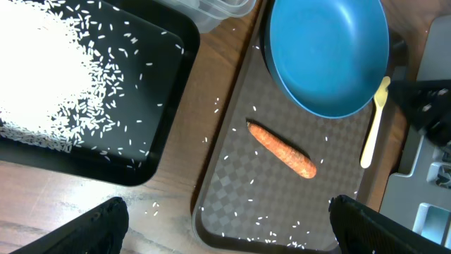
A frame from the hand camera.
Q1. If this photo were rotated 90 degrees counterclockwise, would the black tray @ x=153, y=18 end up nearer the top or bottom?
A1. Bottom

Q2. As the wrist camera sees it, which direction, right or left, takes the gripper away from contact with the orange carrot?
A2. Left

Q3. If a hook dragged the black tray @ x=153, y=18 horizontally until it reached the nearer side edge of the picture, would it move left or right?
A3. Left

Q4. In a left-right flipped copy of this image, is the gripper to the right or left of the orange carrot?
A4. Right

